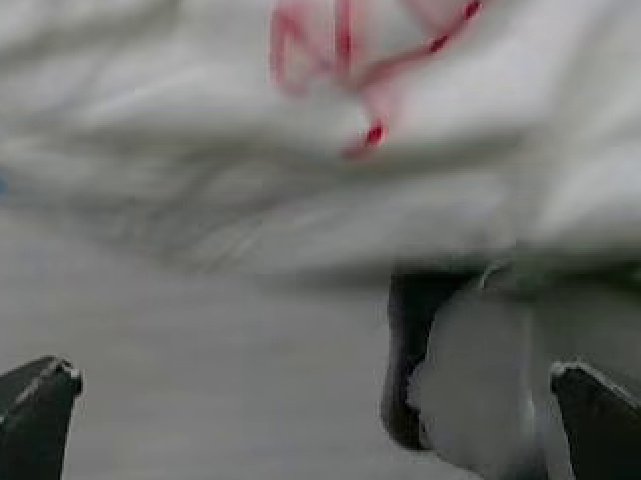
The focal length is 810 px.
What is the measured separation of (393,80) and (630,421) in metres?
0.105

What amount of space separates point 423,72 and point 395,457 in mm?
543

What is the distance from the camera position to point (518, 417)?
12.03 inches

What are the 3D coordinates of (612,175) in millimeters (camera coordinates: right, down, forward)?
(69, -15, 197)

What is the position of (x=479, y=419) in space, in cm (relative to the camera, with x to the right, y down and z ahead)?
(6.6, 7.5, 33.8)

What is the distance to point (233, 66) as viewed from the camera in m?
0.174

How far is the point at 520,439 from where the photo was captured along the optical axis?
30.3 cm

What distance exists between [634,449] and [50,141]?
15.6 cm

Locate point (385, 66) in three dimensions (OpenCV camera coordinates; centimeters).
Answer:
(1.4, -3.7, 17.7)

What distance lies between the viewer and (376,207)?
8.69 inches

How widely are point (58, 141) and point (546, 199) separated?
121mm

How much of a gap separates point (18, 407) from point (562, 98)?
0.143 meters

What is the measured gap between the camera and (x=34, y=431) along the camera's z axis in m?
0.087

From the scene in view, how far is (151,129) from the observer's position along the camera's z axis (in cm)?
18.6

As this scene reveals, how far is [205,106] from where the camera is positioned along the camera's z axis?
0.179m

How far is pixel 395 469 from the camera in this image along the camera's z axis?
0.673 meters

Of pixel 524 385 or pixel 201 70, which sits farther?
pixel 524 385

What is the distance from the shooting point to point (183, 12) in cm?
16.5

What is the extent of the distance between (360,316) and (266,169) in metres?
0.473
